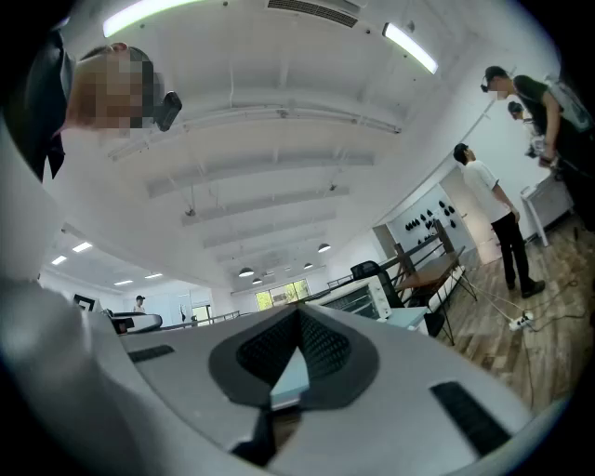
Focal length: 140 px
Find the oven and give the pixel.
x=358, y=296

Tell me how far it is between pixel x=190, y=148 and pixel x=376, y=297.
3.13 metres

